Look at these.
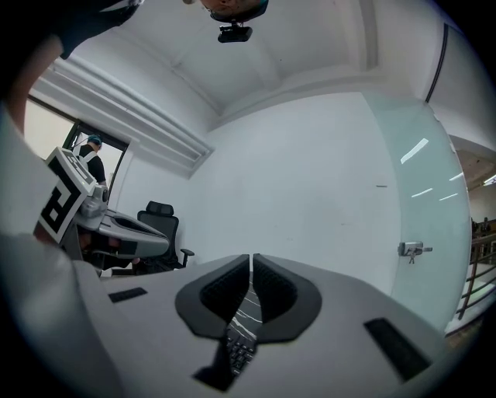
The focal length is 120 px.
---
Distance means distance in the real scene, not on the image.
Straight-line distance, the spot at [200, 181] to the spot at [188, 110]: one hundred forty-five centimetres.
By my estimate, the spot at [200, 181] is one hundred sixty-five centimetres from the camera.
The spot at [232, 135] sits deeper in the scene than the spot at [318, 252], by eighty-nine centimetres.
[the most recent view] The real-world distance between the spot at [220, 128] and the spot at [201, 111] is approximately seventy-two centimetres.
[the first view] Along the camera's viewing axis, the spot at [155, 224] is one hundred twenty centimetres out.
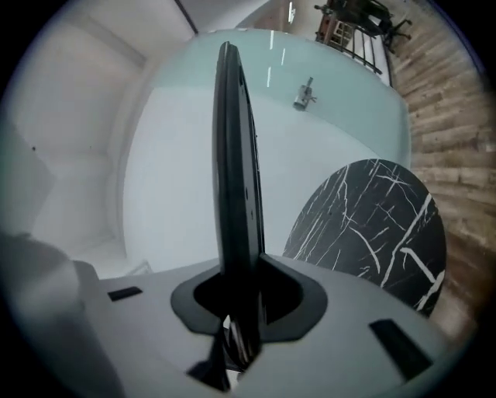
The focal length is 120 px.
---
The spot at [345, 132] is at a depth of sixty-one centimetres.
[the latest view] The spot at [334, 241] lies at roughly thirty-four centimetres from the camera.
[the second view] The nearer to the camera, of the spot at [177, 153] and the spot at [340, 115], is the spot at [340, 115].
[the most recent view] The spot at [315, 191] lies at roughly sixty-seven centimetres from the camera.
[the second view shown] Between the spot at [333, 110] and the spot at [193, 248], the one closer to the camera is the spot at [333, 110].
